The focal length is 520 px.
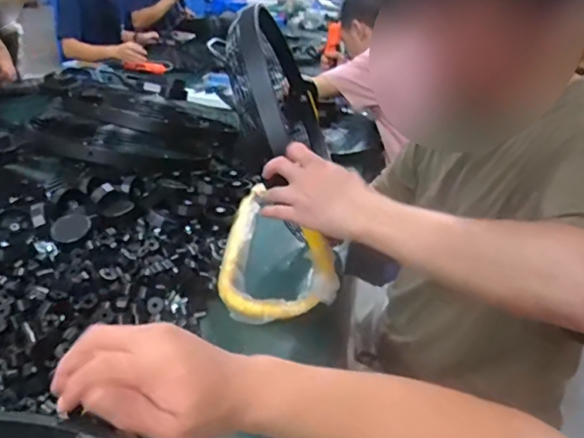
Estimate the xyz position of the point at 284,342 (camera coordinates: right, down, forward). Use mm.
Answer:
(-13, 204, 862)

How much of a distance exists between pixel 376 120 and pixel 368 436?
134.2 centimetres

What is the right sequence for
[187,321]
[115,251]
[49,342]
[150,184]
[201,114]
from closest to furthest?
1. [49,342]
2. [187,321]
3. [115,251]
4. [150,184]
5. [201,114]

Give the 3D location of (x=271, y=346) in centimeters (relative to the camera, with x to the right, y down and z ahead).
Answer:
(-3.5, 20.8, 85.4)

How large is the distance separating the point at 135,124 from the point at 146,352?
3.408ft

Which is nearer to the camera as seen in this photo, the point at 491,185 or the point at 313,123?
the point at 491,185

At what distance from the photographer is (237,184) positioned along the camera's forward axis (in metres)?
1.256

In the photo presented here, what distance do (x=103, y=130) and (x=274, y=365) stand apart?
100.1 cm

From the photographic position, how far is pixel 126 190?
3.601ft

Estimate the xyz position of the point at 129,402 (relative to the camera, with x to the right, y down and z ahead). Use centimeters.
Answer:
(-10.2, 11.5, 32.8)

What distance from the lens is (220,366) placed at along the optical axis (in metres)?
0.377

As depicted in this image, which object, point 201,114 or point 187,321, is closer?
point 187,321

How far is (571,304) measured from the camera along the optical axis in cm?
45.9

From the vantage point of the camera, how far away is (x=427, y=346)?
89.3cm

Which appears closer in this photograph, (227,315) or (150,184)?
(227,315)

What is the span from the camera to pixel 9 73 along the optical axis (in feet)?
6.235

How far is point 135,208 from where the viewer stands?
1076 mm

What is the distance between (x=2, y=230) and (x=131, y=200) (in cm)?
26.2

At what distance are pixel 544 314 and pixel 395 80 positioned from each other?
108.8cm

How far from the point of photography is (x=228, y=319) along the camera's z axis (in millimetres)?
855

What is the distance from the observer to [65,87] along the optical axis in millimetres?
1761

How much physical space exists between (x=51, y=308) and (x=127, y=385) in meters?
0.487

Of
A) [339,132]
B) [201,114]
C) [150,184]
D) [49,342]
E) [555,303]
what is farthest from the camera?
[339,132]
